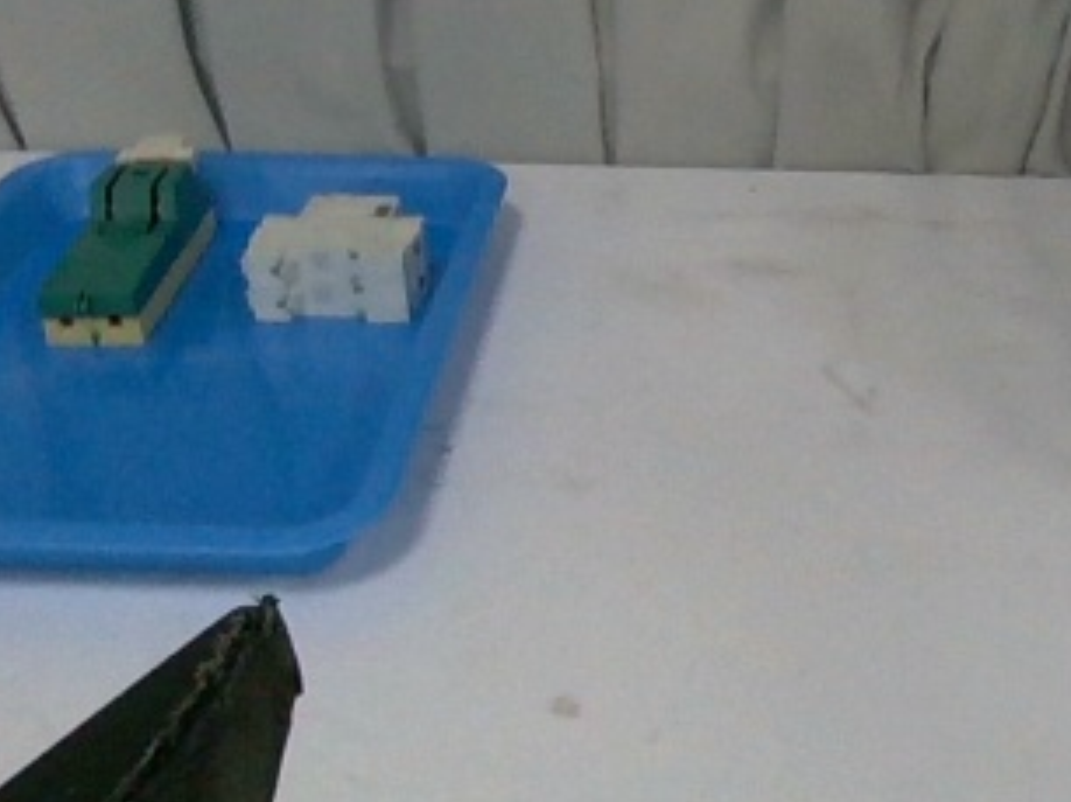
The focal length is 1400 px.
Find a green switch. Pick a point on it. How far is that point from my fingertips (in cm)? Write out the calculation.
Where the fingertips would meet: at (835, 620), depth ~ 10.2 cm
Green switch: at (131, 246), depth ~ 65.5 cm
Forward = object depth - fingertip depth = 65.5 - 10.2 = 55.3 cm
Right of the fingertips ~ -28.2 cm
Down from the fingertips ~ -5.8 cm
Distance = sqrt(forward**2 + right**2 + down**2) = sqrt(55.3**2 + (-28.2)**2 + (-5.8)**2) = 62.3 cm
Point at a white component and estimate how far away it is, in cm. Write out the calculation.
Position in the image: (337, 257)
Opposite edges: (243, 259), (425, 259)
Size in pixels = 425 - 243 = 182 px
Actual size ~ 8.2 cm
Distance = focal length * actual size / size in pixels = 1400 * 8.2 / 182 = 63.1 cm
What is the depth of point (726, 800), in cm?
42.0
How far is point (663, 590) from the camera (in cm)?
50.0
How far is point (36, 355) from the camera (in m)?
0.625
